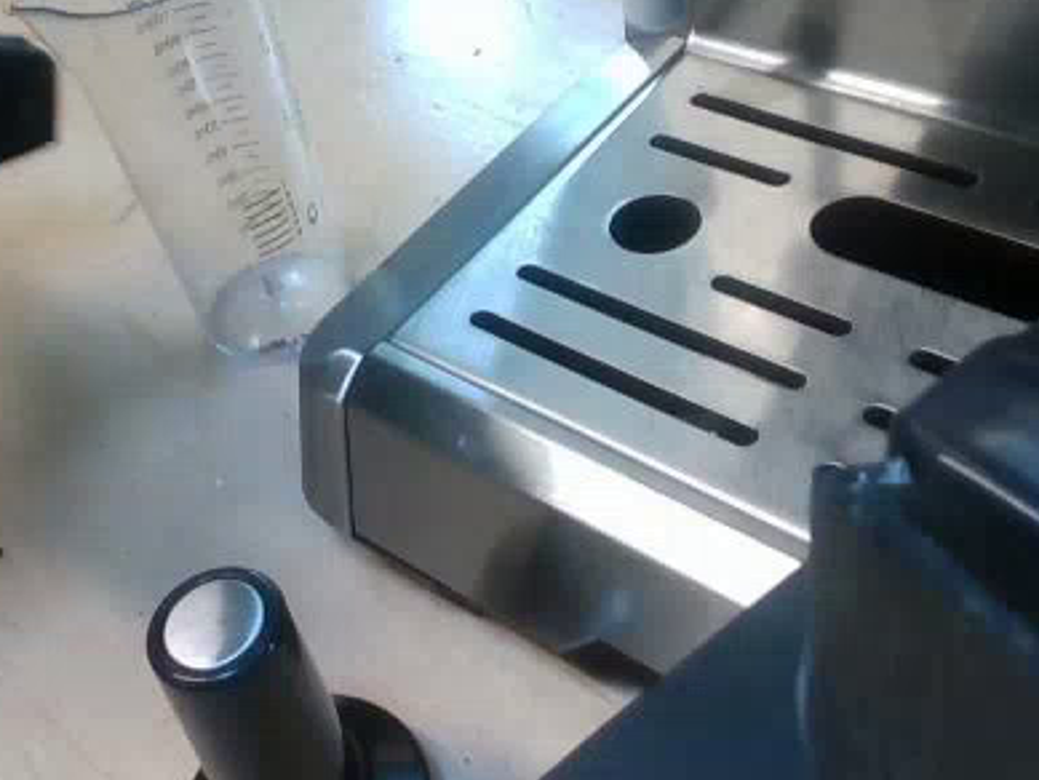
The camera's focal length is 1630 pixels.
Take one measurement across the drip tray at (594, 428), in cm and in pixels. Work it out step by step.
Actual span ≈ 14.1 cm
Edge pixels: (439, 578), (950, 123)
Span in pixels = √((950 - 439)² + (578 - 123)²) = 684 px
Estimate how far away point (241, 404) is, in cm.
41.1
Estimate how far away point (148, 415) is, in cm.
41.7
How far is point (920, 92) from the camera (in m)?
0.344
